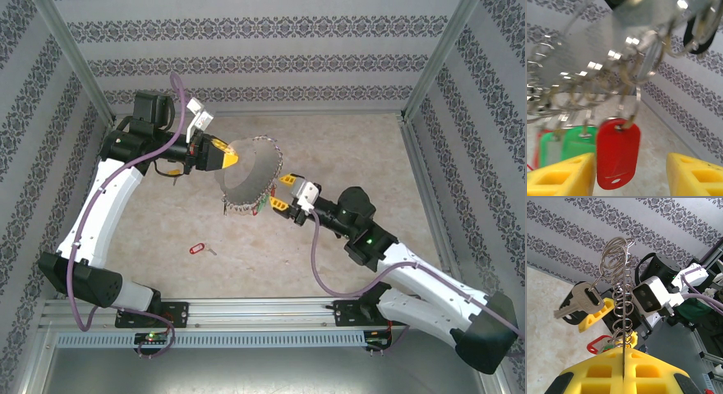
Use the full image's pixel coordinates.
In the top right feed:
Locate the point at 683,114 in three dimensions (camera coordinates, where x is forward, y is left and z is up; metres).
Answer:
(0.718, -0.266, -0.077)

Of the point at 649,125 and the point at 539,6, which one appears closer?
the point at 539,6

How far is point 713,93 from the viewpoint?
2.011 ft

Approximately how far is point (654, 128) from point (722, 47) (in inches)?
16.50

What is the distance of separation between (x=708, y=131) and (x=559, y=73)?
2.151 ft

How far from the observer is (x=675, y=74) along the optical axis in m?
0.77

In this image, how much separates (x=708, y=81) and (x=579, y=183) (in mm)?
678

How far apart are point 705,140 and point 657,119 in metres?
0.23

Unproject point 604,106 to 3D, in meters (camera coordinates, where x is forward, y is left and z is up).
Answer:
(0.718, 0.089, -0.039)

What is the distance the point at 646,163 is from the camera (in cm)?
50.3

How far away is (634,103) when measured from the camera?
82.4cm

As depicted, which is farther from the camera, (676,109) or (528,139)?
(676,109)

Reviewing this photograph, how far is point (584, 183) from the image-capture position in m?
0.07

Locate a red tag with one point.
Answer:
[617,155]

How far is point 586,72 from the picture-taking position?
7.6 cm

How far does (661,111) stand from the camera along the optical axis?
828 millimetres

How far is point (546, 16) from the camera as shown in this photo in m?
0.59
